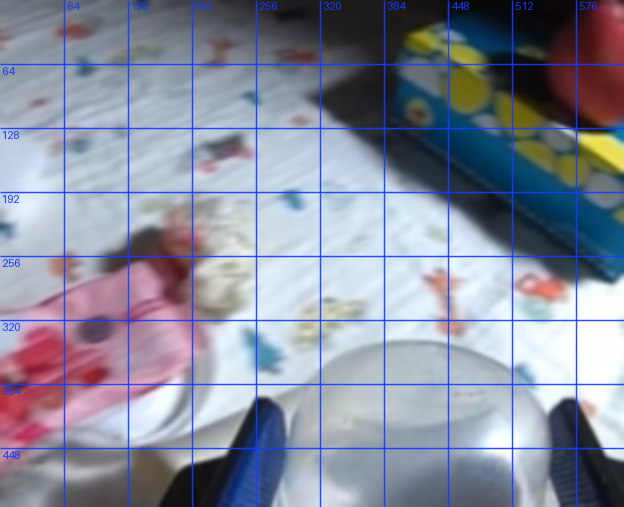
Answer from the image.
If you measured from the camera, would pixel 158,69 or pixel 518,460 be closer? pixel 518,460
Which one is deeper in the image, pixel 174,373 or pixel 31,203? pixel 31,203
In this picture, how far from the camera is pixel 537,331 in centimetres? 33.9
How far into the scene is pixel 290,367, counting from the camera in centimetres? 30.3
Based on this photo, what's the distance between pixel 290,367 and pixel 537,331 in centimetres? 15.4
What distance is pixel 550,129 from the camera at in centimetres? 35.1
